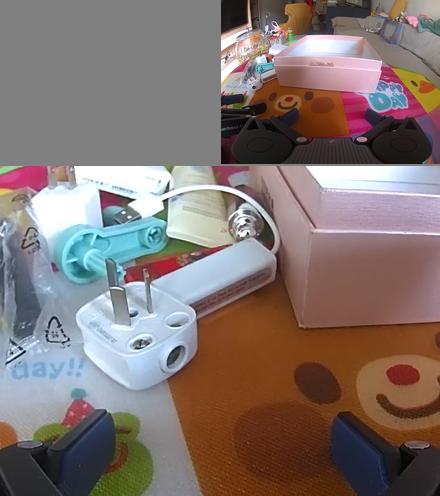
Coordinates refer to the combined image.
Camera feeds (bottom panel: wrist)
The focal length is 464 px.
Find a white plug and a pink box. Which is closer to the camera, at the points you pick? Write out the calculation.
White plug: at (137, 331), depth ~ 17.6 cm
Pink box: at (435, 268), depth ~ 20.0 cm
Compare the depths: 17.6 < 20.0
Answer: white plug
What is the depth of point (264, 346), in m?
0.206
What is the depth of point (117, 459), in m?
0.156
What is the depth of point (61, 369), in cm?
19.1
